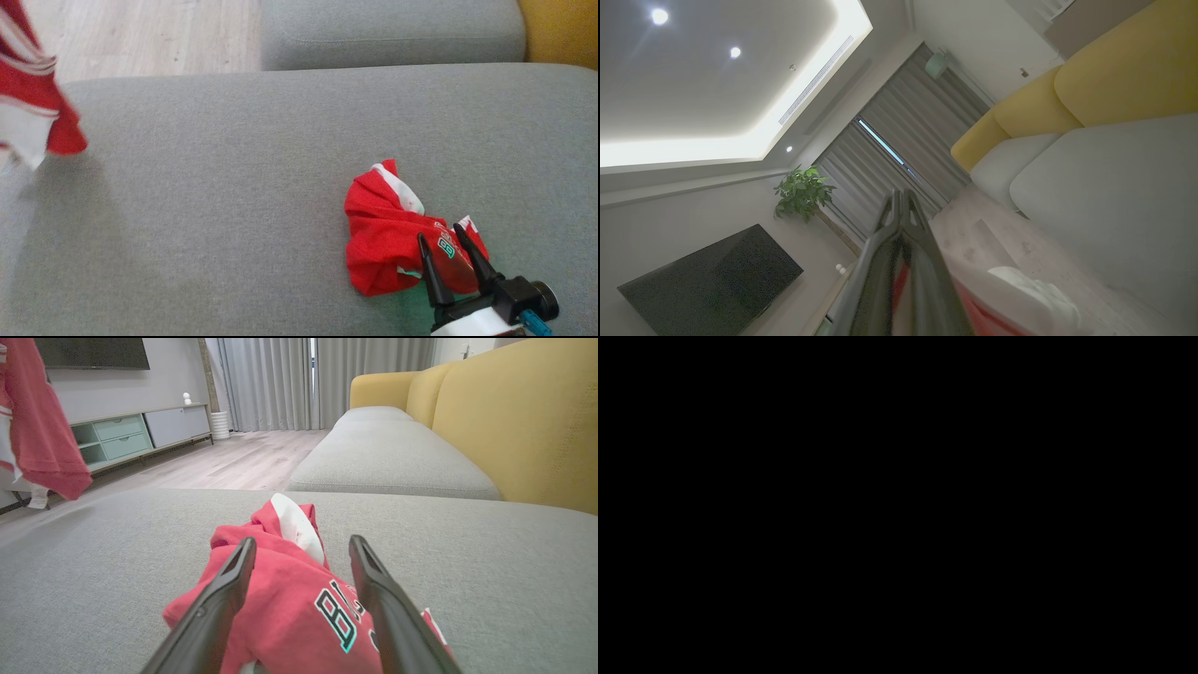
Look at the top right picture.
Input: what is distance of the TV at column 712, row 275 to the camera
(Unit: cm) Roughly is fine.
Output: 168 cm
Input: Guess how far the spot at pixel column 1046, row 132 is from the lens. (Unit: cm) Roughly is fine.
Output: 174 cm
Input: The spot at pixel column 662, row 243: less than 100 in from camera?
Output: Yes
